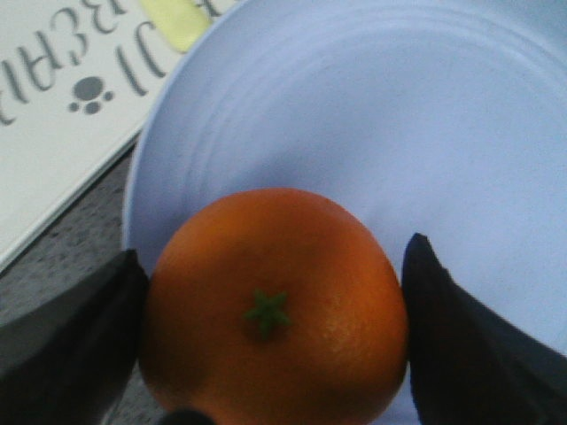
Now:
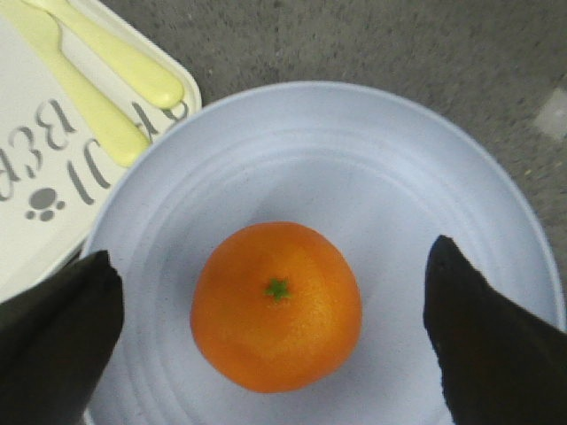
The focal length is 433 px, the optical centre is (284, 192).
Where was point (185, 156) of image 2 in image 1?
[255, 33]
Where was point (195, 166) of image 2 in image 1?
[265, 47]
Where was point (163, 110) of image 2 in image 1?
out of view
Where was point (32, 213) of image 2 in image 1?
[76, 105]
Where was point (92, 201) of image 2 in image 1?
[145, 92]
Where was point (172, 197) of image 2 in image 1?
[239, 85]
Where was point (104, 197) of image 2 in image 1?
[158, 87]
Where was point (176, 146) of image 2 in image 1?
[245, 19]
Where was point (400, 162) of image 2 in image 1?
[517, 46]
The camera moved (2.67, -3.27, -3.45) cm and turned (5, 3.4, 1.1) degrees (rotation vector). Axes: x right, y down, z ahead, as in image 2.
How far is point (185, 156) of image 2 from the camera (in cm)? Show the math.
In image 1: (255, 33)
Lens distortion: small
Corrected for the turn = (255, 33) rotated by (-5, -3.4, -1.1) degrees = (228, 75)
Shift in y = 75 - 156 = -81 px
Pixels from centre = 75 - 192 = -117 px
Depth = (focal length · move down - pixels from centre · move ahead) / shift = (433 · (-3.27) - (-117) · (-3.45)) / (-81) = (-1415.91 - 403.65) / (-81) = -1819.56 / (-81) = 22.5 cm
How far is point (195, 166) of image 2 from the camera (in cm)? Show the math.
In image 1: (265, 47)
Lens distortion: small
Corrected for the turn = (265, 47) rotated by (-5, -3.4, -1.1) degrees = (238, 88)
Shift in y = 88 - 166 = -78 px
Pixels from centre = 88 - 192 = -104 px
Depth = (focal length · move down - pixels from centre · move ahead) / shift = (433 · (-3.27) - (-104) · (-3.45)) / (-78) = (-1415.91 - 358.8) / (-78) = -1774.71 / (-78) = 22.8 cm
